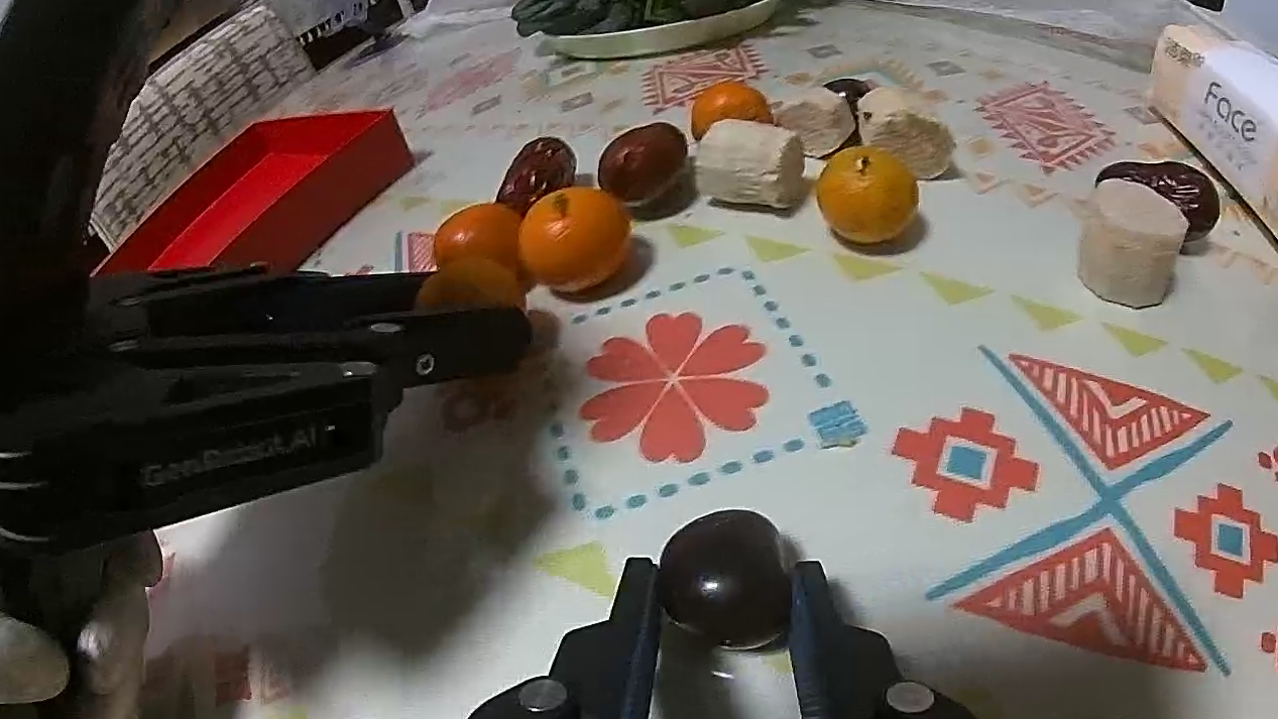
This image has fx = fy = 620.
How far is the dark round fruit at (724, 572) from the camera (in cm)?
12.3
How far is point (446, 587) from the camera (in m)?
0.142
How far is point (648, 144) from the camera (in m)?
0.204
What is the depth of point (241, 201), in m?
0.328
